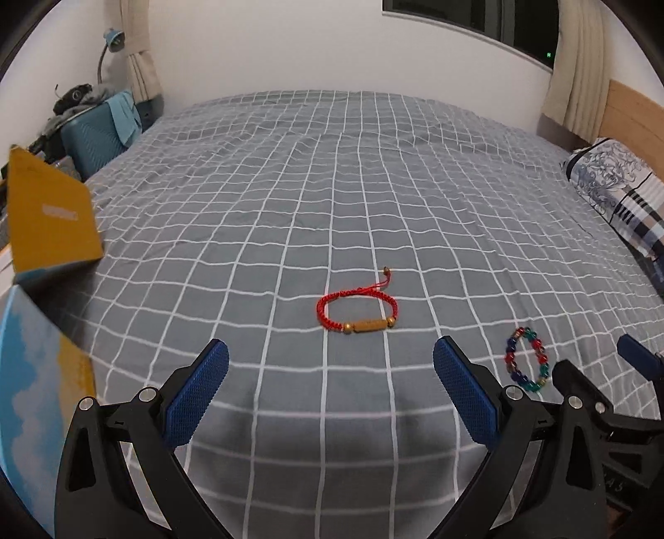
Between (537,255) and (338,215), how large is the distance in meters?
0.315

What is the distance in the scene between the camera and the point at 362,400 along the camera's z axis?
0.165m

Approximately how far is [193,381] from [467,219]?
0.402 m

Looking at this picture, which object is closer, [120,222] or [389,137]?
[120,222]

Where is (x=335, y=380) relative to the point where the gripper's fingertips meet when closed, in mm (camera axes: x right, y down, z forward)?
(4, 44, 45)

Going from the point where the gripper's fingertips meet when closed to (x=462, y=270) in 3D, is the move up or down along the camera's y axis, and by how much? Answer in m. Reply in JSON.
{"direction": "up", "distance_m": 0.037}

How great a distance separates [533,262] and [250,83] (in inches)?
42.40

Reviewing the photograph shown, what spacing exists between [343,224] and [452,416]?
0.252 m

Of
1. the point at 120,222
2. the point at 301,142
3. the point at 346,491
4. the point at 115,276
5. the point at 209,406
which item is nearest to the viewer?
the point at 346,491

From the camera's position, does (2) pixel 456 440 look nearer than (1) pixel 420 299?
Yes

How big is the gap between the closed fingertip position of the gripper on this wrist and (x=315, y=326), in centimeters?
8.0

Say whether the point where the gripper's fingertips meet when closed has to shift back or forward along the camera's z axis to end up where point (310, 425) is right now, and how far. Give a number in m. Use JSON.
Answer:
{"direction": "forward", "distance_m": 0.023}

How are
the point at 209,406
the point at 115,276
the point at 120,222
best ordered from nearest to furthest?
1. the point at 209,406
2. the point at 115,276
3. the point at 120,222

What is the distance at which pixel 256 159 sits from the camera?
493 mm

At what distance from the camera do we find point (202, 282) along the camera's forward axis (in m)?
0.239

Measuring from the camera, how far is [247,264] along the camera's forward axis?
261mm

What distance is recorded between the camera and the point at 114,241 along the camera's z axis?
0.291 m

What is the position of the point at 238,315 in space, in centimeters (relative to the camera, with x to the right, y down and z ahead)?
(-8.2, 3.9, 21.5)

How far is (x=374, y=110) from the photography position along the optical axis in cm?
68.8

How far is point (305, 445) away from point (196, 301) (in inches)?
6.42

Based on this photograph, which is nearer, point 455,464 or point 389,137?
point 455,464

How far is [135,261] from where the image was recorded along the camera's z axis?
263mm

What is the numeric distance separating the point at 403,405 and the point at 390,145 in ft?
1.931

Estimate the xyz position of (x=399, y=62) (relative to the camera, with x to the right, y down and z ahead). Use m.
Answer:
(0.259, -0.788, 0.691)

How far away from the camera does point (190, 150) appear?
568 mm

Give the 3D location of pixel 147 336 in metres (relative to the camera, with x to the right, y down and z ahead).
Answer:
(-0.170, 0.059, 0.188)

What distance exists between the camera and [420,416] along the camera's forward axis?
155 mm
